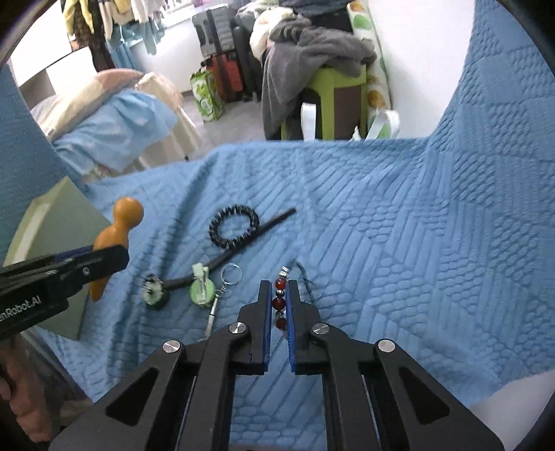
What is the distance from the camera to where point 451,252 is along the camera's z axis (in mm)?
168

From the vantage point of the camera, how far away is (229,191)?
24.5cm

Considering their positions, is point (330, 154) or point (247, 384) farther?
point (330, 154)

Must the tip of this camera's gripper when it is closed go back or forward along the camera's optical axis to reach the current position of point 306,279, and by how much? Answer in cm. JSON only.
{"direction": "forward", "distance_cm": 4.8}

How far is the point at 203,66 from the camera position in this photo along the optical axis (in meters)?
1.14

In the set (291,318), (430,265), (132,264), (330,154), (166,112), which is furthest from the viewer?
(166,112)

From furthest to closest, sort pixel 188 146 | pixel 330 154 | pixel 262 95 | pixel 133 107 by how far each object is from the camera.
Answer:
pixel 188 146 → pixel 262 95 → pixel 133 107 → pixel 330 154

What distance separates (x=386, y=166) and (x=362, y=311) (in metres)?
0.19

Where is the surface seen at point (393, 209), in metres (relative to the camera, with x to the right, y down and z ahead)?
(0.131, -0.024, 0.208)

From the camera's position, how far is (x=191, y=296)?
0.17 metres

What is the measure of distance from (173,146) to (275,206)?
766 millimetres

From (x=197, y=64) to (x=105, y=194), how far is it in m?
2.07

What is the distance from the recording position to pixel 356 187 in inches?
9.08

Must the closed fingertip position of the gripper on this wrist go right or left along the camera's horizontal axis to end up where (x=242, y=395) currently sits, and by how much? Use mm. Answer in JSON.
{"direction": "left", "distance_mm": 26}

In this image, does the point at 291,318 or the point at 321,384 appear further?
the point at 321,384

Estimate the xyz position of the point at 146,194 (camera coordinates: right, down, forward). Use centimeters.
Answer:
(-19.4, -5.6, 27.5)

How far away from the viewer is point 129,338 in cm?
15.3

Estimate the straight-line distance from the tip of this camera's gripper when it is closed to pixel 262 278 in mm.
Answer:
54

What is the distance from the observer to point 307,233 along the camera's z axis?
0.20 meters

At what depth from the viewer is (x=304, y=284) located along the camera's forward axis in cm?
17.5

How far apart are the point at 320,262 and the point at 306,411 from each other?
0.13 m

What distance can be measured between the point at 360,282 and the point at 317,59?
53.8 centimetres

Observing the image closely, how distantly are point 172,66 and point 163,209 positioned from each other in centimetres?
231.9

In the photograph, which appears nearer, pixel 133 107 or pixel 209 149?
pixel 133 107

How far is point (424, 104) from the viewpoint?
1.202 feet

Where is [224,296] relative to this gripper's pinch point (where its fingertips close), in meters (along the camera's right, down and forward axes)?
(-0.045, 0.020, 0.046)

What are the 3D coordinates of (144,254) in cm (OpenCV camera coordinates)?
(-15.0, 2.6, 21.0)
